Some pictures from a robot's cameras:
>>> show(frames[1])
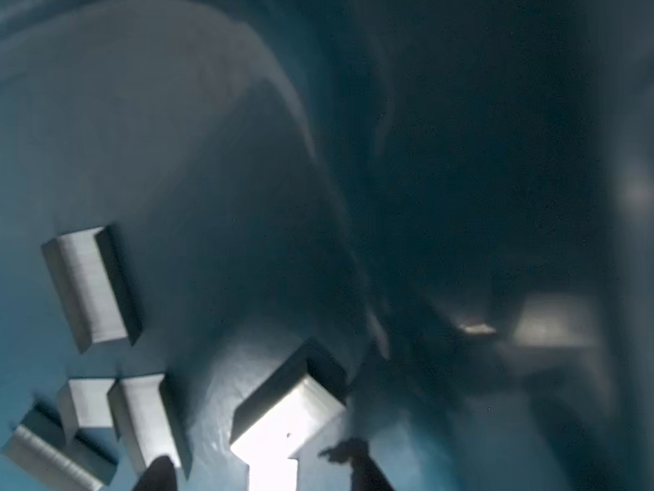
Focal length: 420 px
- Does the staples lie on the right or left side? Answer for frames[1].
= left
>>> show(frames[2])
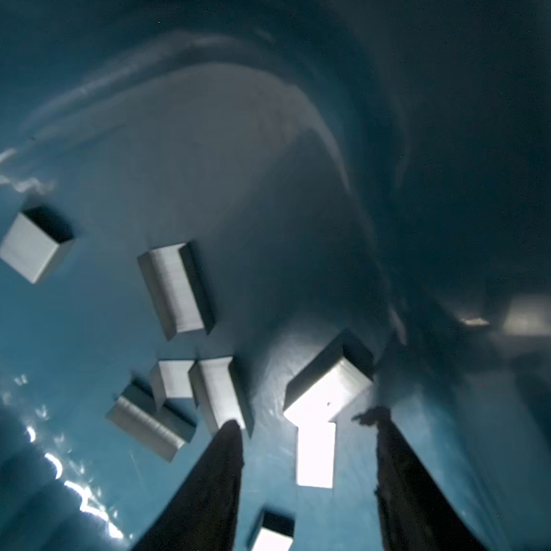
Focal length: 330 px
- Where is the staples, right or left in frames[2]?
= left
